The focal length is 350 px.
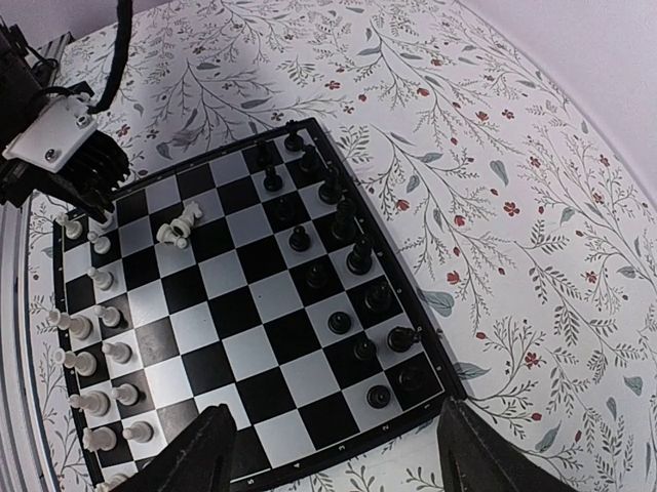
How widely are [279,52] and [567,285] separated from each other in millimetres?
422

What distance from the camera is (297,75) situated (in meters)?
0.380

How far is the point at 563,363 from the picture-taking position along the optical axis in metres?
0.238

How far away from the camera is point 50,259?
269 millimetres

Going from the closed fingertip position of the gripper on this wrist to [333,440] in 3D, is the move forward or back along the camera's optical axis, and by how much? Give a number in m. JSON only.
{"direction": "forward", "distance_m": 0.109}

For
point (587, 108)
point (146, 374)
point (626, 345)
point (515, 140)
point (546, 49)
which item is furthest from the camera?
point (546, 49)

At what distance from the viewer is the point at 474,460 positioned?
0.227 feet

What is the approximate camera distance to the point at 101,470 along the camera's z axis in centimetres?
18.0

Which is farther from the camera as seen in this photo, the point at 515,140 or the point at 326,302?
the point at 515,140

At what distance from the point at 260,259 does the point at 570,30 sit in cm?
52.9

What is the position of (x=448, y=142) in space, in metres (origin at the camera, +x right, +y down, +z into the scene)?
(0.122, -0.103, 0.337)

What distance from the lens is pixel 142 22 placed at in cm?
46.7

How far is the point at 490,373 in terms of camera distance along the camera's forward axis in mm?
237

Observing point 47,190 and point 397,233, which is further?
point 397,233

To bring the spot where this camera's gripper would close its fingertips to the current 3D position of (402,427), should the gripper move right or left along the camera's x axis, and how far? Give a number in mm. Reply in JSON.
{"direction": "right", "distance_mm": 47}

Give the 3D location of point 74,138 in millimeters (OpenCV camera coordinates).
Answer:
(-133, -54, 143)

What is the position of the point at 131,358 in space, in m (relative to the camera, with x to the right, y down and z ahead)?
(-0.146, 0.085, 0.220)

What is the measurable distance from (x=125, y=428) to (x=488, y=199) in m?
0.350

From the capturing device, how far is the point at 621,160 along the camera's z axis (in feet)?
1.139

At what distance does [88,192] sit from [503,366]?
0.985 feet

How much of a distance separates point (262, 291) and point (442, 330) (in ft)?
0.454

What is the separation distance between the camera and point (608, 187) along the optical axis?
32.3 cm

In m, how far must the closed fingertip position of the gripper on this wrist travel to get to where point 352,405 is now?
0.132

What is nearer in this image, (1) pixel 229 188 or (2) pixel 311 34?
(1) pixel 229 188

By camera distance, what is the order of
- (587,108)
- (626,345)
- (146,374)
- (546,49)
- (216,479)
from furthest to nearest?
1. (546,49)
2. (587,108)
3. (626,345)
4. (146,374)
5. (216,479)

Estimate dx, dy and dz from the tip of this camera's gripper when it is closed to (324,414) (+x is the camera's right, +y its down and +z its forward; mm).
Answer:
(-5, 60, 117)

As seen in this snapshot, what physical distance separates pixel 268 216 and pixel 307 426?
0.524 feet
